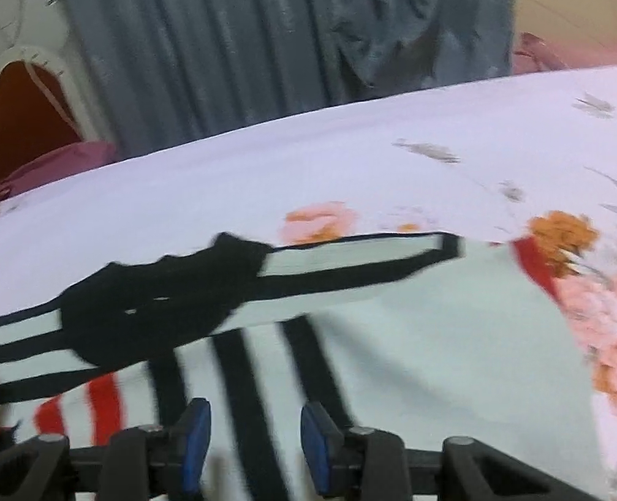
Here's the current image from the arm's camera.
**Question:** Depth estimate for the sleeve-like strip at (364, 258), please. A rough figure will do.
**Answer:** 27cm

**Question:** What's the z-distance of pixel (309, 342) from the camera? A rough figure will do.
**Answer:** 22cm

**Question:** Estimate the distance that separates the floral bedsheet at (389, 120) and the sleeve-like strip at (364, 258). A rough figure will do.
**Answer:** 21cm

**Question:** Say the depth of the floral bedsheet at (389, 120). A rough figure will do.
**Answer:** 43cm

